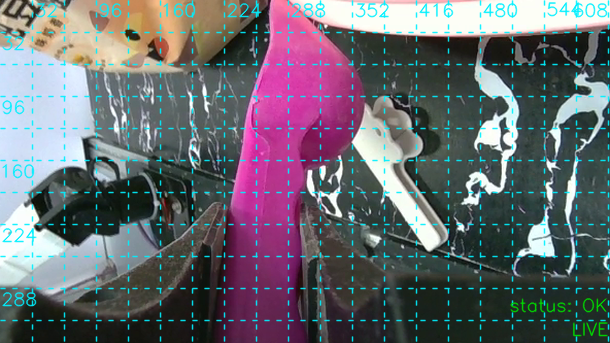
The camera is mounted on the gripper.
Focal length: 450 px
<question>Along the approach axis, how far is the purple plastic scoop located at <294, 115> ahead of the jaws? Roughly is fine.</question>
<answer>About 0.04 m.</answer>
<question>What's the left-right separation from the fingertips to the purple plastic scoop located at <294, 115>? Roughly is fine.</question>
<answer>Right: 0.01 m.</answer>
